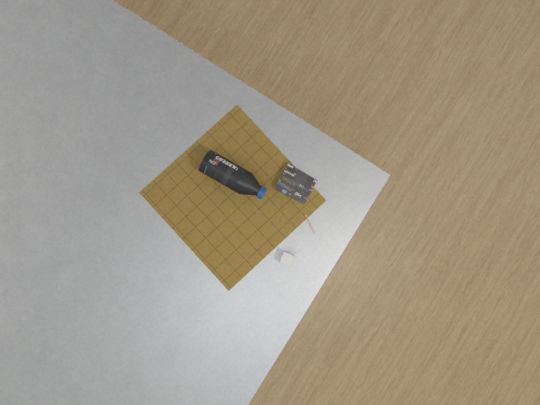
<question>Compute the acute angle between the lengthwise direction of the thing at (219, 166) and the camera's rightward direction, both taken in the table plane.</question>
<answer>30°.</answer>
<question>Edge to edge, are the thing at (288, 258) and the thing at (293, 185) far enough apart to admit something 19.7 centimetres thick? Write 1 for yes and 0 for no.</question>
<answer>0</answer>
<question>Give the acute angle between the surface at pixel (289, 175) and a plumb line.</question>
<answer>77°.</answer>
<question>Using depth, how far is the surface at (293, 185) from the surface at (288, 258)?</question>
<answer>17.7 centimetres.</answer>
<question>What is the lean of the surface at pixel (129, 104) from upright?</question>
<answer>90°.</answer>
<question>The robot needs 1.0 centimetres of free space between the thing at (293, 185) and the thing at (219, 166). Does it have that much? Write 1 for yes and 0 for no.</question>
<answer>1</answer>
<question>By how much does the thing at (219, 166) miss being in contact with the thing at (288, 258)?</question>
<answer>13.4 centimetres.</answer>
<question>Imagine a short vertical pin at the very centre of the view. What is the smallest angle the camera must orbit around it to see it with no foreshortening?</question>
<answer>87°.</answer>
